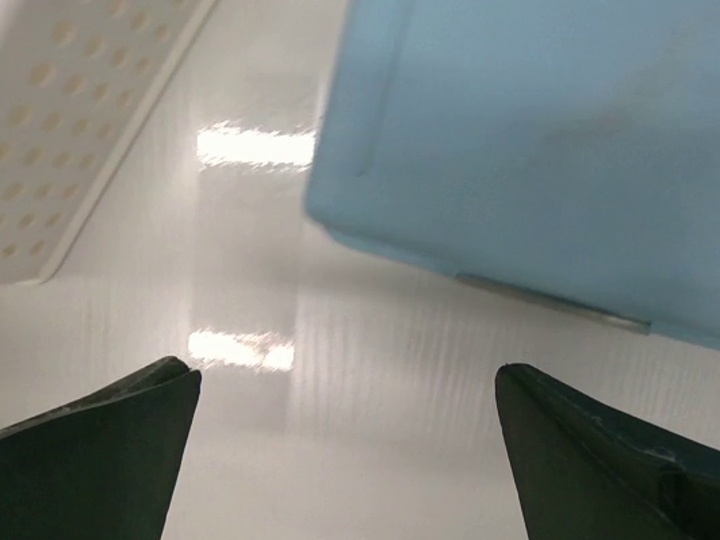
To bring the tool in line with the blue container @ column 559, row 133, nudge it right.
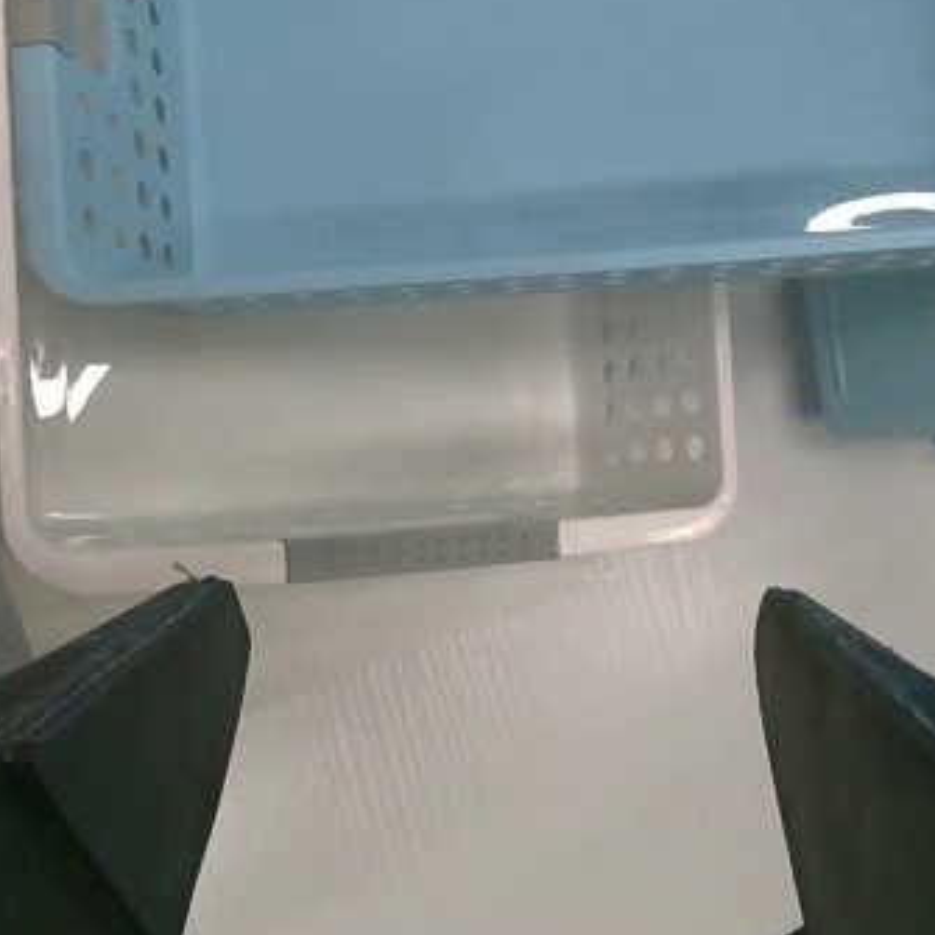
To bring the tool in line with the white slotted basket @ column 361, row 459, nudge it left.
